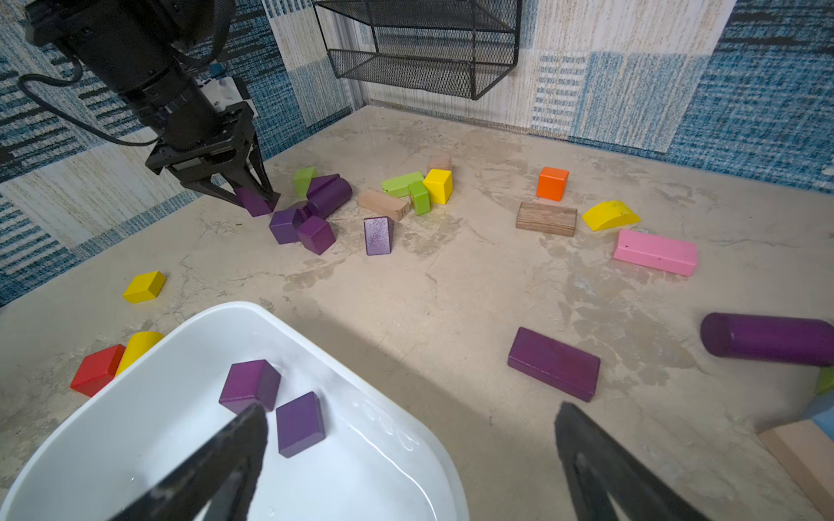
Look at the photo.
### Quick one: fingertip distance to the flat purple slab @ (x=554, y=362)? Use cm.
16.4 centimetres.

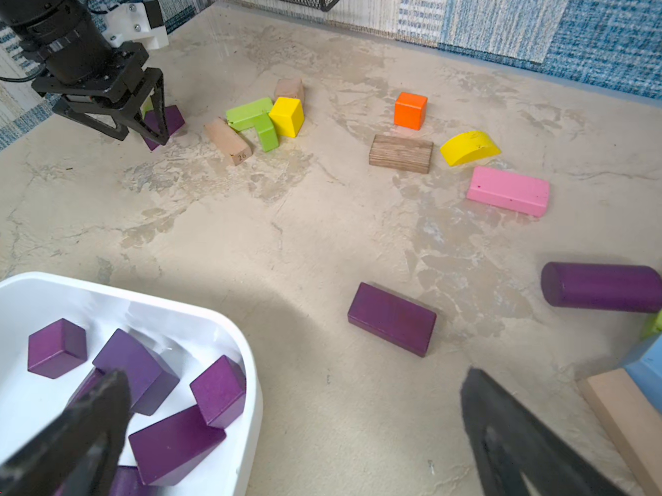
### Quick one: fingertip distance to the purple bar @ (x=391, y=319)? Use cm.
17.3 centimetres.

